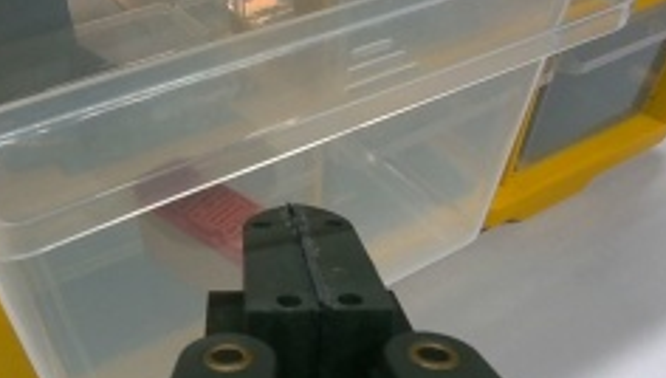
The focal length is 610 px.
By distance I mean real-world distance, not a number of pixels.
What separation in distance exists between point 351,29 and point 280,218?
0.150 feet

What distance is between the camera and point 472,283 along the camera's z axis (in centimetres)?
31.7

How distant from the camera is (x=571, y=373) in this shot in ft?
0.922

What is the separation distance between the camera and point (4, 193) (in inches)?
2.71

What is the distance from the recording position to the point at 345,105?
8.9 cm

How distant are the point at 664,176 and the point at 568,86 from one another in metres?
0.114

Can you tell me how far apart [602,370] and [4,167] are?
0.913 ft

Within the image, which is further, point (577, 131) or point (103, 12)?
point (577, 131)

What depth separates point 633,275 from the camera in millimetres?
329

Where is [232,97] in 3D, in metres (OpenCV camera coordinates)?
(-0.013, -0.012, 0.079)

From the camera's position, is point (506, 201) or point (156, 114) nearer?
point (156, 114)

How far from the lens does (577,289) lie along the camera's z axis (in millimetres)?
319

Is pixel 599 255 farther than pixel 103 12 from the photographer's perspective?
Yes

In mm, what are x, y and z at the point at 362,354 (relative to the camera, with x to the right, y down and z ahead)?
(4, 22, 81)

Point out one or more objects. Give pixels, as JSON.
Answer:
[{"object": "clear plastic drawer", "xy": [238, 159]}]

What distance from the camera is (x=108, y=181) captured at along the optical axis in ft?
0.250

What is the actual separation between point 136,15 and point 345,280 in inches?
4.53

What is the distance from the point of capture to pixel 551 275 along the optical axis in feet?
1.065
